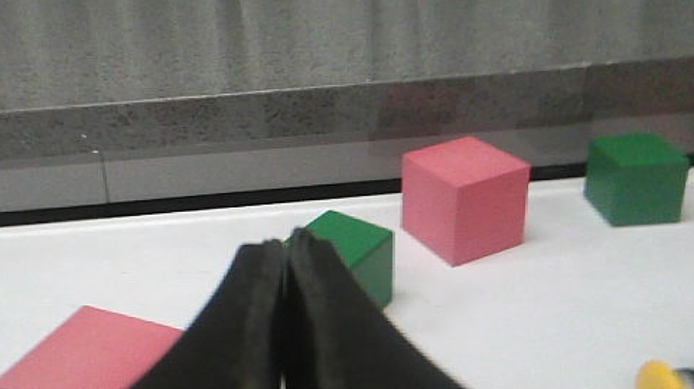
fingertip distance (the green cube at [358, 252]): 28.6 centimeters
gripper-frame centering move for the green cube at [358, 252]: 4.6 centimeters to the right, 13.3 centimeters down
